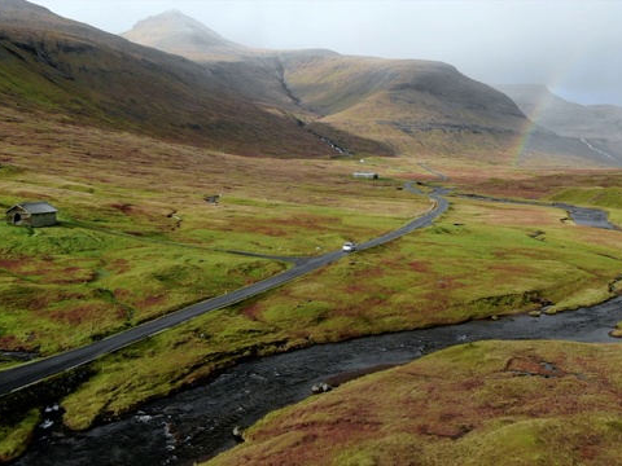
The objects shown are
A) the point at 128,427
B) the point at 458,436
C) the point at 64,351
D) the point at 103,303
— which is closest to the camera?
the point at 458,436

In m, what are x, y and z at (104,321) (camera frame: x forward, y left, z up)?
(70.95, 29.42, -12.71)

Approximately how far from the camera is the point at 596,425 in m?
40.0

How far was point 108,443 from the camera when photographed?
46.2 m

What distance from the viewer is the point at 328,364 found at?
210 ft

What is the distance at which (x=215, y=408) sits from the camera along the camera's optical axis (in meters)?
52.7

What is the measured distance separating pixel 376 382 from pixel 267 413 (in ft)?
40.4

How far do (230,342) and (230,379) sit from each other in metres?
8.80

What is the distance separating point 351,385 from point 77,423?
28.2 m

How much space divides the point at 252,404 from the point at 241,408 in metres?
1.27

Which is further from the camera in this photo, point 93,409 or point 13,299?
point 13,299

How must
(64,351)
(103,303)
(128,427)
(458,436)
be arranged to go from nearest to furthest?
(458,436) < (128,427) < (64,351) < (103,303)

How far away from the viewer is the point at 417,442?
3984 centimetres

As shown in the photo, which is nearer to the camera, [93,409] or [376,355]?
[93,409]

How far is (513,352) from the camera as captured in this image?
198 feet

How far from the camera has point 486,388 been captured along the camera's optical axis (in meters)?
50.3

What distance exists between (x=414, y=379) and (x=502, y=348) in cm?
1511

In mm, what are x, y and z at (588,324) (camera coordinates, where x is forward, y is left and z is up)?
(77158, -43657, -14406)

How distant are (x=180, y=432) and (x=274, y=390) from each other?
39.9 feet

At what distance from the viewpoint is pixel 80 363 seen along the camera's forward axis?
59612 millimetres

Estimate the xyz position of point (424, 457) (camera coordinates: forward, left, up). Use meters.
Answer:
(37.53, -8.63, -17.12)

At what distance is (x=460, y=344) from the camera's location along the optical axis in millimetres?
66472

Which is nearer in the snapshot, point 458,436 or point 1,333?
point 458,436
